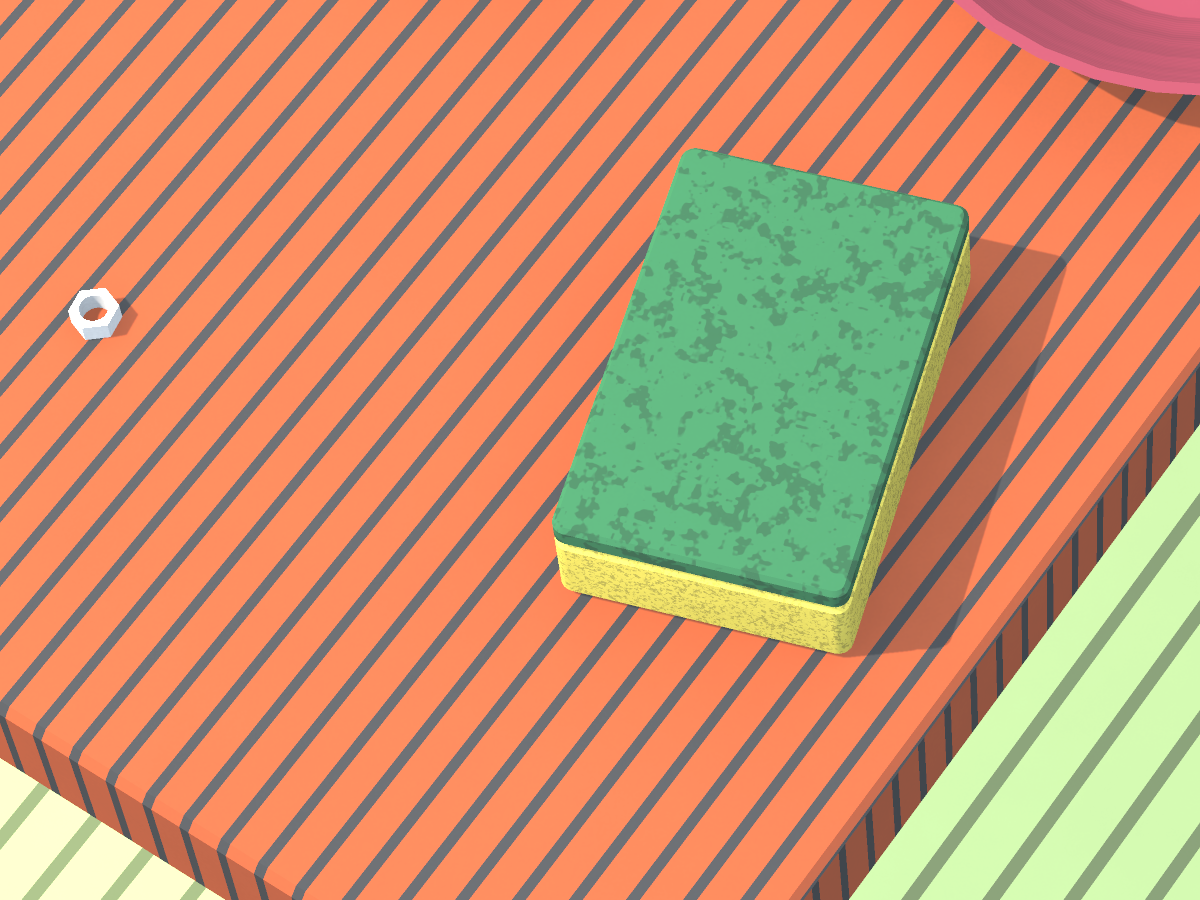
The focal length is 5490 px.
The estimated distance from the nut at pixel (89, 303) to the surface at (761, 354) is 6.0 inches.
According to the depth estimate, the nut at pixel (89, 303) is 46.9 inches from the camera.
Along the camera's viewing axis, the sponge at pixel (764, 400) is 44.8 inches out.
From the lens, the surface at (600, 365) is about 46.3 inches away.
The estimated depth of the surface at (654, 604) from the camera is 44.9 inches.
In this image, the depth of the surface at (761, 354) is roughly 45.0 inches.
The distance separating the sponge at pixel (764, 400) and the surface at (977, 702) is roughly 3.1 inches.
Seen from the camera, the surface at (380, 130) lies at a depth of 47.7 inches.
